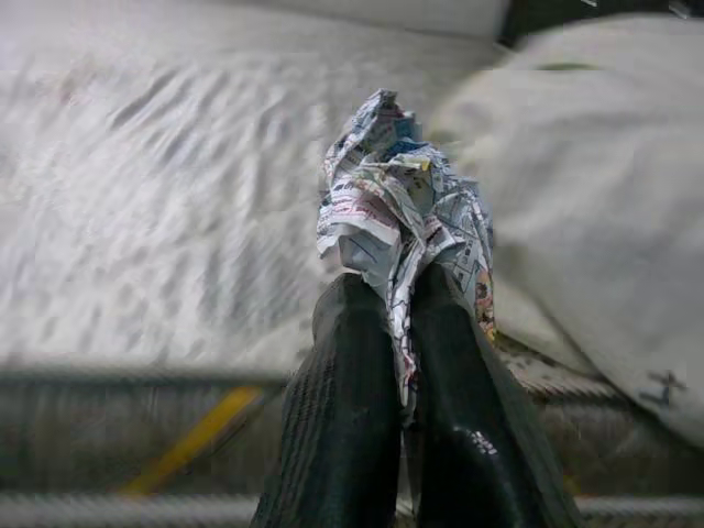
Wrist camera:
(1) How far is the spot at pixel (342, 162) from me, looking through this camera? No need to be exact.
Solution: It's about 10 cm away.
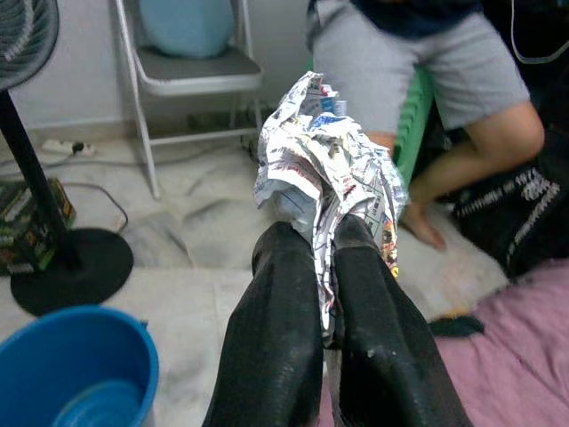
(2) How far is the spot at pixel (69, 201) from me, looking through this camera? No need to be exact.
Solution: It's about 113 cm away.
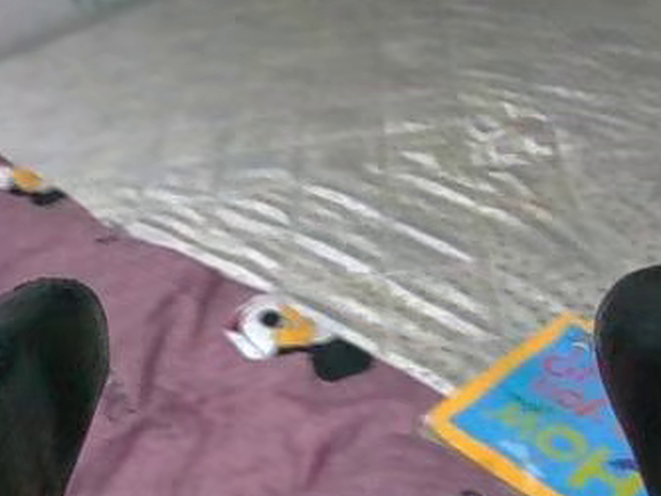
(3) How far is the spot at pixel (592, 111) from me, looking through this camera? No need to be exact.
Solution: It's about 89 cm away.
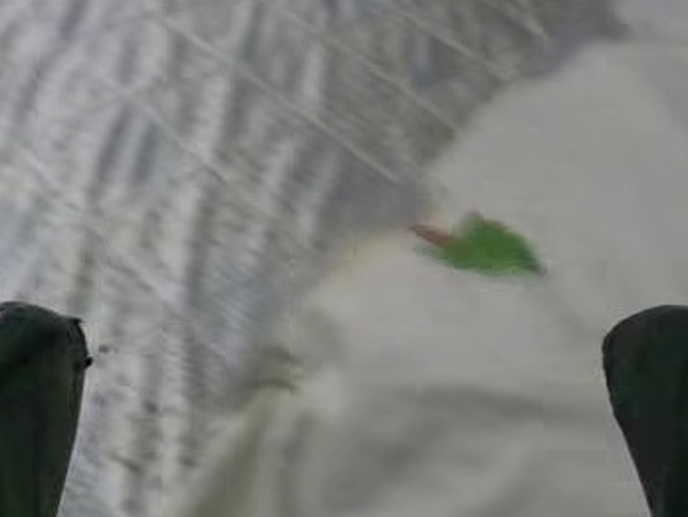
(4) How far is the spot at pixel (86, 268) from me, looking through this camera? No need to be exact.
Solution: It's about 47 cm away.
